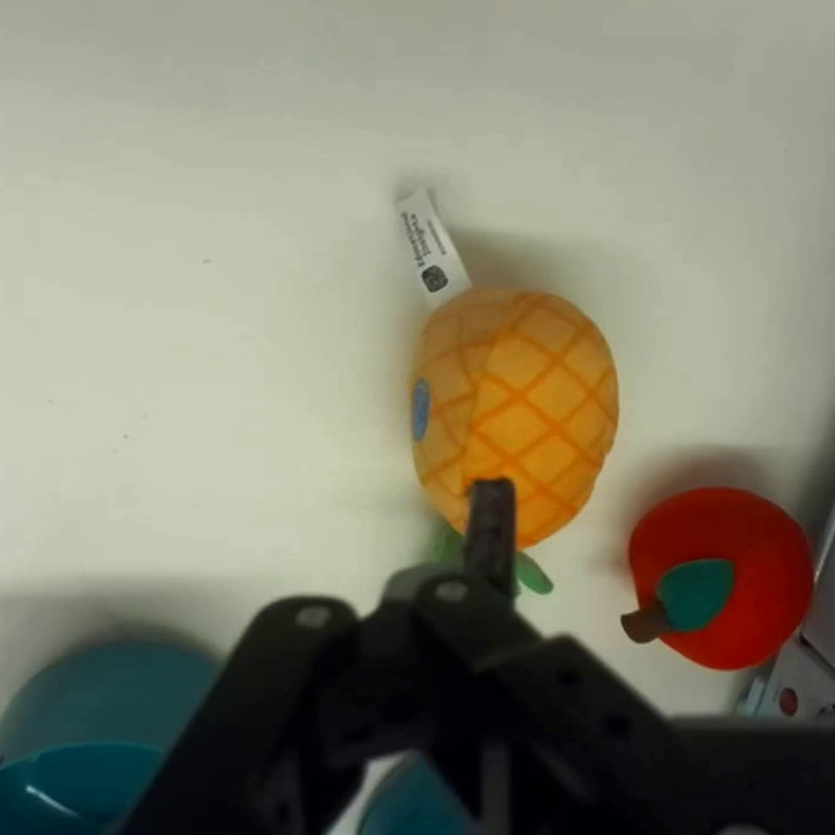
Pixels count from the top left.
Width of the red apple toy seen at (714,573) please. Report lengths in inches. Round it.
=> Looks like 3 in.
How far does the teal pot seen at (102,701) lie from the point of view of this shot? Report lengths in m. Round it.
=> 0.32 m from the camera.
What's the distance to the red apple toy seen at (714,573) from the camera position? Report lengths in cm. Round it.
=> Looks like 33 cm.
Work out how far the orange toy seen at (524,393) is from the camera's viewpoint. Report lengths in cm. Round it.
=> It's about 26 cm away.
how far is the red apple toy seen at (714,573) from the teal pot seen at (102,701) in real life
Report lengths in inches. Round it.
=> Best guess: 9 in.
